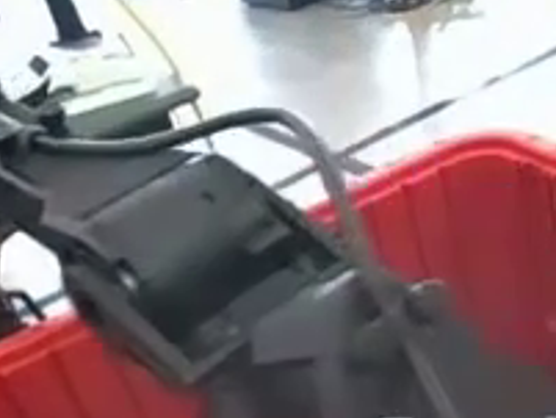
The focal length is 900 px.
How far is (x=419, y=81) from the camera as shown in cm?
375.0

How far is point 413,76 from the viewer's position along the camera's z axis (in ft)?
12.577

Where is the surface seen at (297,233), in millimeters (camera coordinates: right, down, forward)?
(8, 9, 322)

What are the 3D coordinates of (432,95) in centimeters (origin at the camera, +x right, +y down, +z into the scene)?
(62.8, -45.1, 358.5)

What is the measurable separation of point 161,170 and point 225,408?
0.089 m

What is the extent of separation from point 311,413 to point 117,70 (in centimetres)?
96.8

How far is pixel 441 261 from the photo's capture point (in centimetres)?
61.2

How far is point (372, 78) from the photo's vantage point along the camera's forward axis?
12.905 ft

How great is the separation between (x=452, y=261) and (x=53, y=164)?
323 mm

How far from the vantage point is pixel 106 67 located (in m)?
1.193

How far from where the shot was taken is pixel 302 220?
1.062 feet

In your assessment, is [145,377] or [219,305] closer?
[219,305]

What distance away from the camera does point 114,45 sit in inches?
50.39

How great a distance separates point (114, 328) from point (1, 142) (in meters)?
0.124

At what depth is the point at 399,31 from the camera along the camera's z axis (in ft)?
14.434

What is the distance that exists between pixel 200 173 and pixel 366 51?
4.053 meters

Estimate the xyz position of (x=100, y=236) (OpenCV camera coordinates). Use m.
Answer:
(-0.057, 0.010, 0.308)

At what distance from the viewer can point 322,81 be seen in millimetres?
4079

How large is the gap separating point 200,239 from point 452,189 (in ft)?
1.055
